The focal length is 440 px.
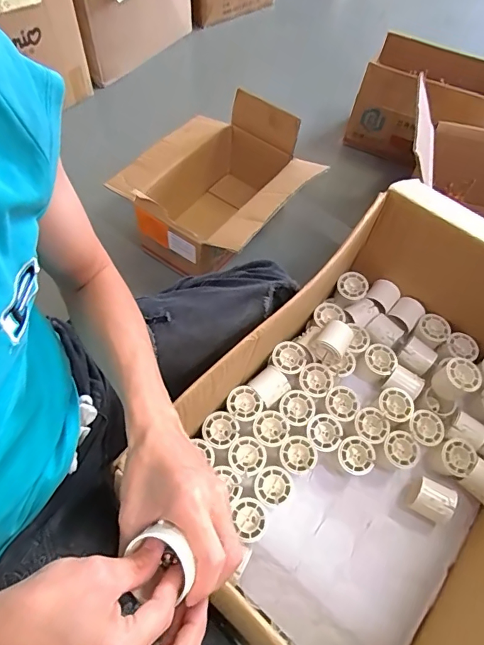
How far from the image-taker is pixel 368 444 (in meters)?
0.663

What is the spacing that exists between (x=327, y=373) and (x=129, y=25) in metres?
1.341

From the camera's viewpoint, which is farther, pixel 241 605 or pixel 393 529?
pixel 393 529

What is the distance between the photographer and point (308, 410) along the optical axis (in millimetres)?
679

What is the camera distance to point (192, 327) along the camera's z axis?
2.083ft

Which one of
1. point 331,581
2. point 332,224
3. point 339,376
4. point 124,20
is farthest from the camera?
point 124,20

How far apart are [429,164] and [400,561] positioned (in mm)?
983

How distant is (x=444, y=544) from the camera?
0.634m

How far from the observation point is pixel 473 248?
0.657 metres

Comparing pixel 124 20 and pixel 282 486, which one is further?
pixel 124 20

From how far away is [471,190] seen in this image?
1.276 meters

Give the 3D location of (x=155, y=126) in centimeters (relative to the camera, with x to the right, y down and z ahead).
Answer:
(-31.9, -72.2, 160.8)

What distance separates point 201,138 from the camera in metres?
1.118

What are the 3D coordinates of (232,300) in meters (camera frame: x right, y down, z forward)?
(-0.014, -0.033, 0.662)

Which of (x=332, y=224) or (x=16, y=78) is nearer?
(x=16, y=78)

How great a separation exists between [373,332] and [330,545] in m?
0.344

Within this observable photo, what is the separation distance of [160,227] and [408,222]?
0.550 meters

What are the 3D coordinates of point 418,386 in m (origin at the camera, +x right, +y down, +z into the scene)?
(0.290, 0.105, 0.717)

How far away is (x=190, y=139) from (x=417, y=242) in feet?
2.210

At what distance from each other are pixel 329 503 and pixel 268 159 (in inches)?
34.94

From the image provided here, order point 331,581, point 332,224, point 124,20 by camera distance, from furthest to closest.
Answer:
point 124,20
point 332,224
point 331,581

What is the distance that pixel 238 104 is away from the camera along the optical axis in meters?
1.109

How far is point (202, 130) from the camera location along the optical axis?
1.118 m
